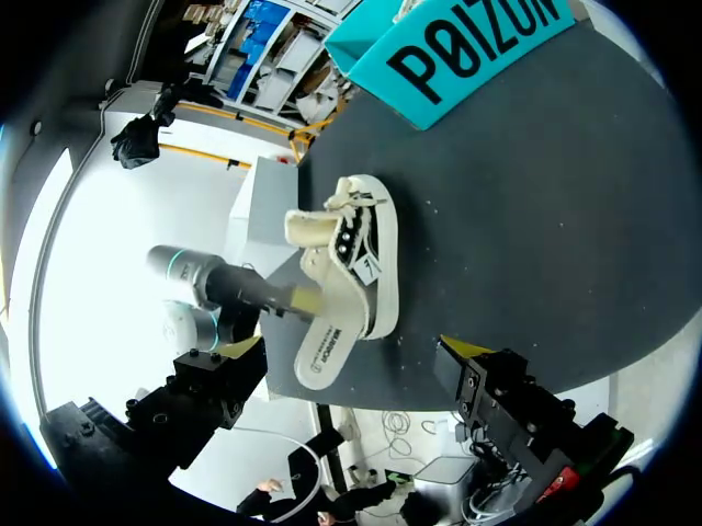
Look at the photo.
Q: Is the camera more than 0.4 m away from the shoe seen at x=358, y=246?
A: Nope
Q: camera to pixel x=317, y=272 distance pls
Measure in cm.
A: Pixel x=317, y=272 sits about 33.3 cm away.
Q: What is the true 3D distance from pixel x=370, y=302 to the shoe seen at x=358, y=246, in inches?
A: Estimated: 3.0 in.
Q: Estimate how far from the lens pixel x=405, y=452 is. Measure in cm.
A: It's roughly 99.7 cm from the lens.
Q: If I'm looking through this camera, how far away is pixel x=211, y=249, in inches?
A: Its depth is about 59.9 in.
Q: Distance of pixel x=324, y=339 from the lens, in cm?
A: It's about 28.4 cm away.
